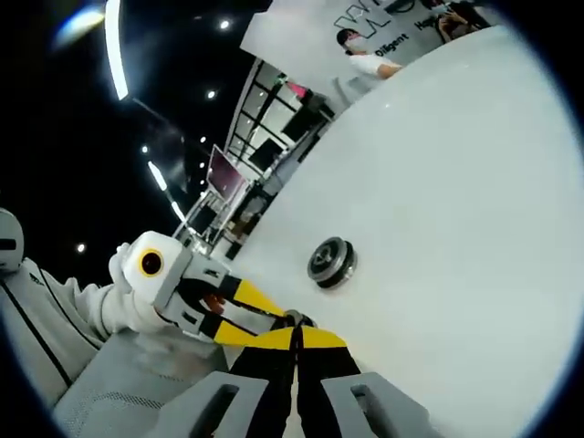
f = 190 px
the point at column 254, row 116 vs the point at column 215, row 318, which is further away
The point at column 254, row 116 is further away.
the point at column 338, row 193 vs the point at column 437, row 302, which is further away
The point at column 338, row 193 is further away.
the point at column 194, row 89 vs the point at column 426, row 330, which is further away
The point at column 194, row 89 is further away.
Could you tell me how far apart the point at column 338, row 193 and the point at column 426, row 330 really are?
Looks like 0.221 meters.
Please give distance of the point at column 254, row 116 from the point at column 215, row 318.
Roughly 4.098 meters.
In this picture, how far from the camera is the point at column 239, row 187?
Depth: 0.810 meters.
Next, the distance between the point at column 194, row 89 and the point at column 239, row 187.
Roughly 2.614 meters in a straight line.
